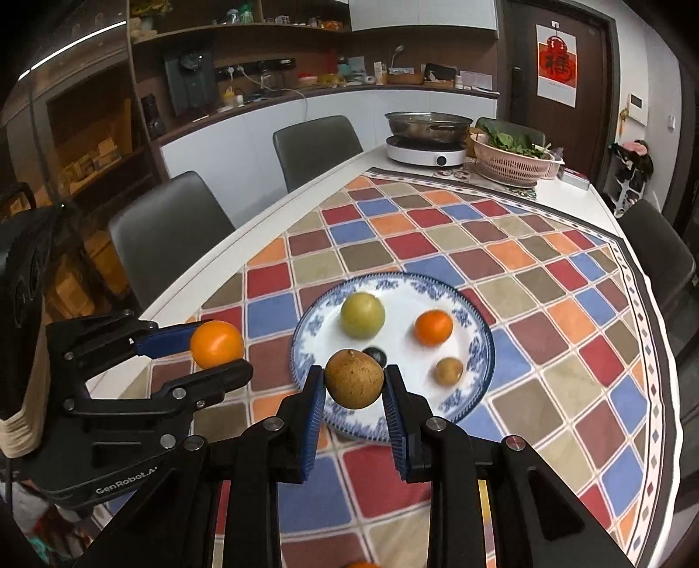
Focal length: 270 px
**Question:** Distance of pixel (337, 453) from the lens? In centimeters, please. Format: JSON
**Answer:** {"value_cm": 21.5}

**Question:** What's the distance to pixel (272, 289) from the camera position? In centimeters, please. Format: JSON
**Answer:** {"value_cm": 37.6}

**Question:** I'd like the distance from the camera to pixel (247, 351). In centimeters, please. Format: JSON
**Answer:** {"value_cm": 30.2}

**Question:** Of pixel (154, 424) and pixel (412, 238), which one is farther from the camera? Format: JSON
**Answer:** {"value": "pixel (412, 238)"}

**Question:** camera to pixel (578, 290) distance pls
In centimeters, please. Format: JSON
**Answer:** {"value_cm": 31.7}

